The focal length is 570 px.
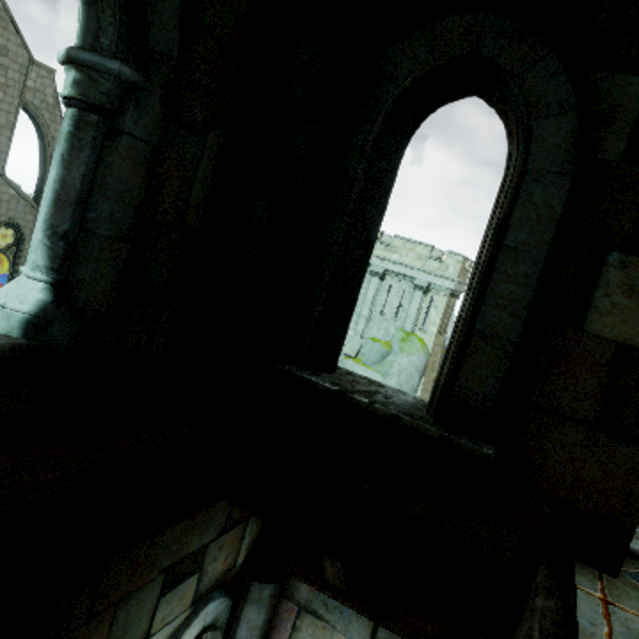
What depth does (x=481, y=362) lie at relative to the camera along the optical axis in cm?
291

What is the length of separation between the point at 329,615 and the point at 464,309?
328 cm

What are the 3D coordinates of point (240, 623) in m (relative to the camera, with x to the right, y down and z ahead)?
(-0.67, 2.60, 4.98)

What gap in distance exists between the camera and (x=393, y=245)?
122 feet

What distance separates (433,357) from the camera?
123 feet

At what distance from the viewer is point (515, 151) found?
293cm

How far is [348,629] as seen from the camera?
489cm

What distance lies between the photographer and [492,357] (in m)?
2.89

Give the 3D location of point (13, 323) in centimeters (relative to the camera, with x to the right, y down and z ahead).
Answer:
(-125, 1, 236)

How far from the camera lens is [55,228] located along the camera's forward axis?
7.83 ft

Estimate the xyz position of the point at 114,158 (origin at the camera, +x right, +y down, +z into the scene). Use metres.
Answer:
(-0.87, -0.69, 2.42)

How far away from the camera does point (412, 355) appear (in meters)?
35.7

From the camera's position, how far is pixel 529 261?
2.82m
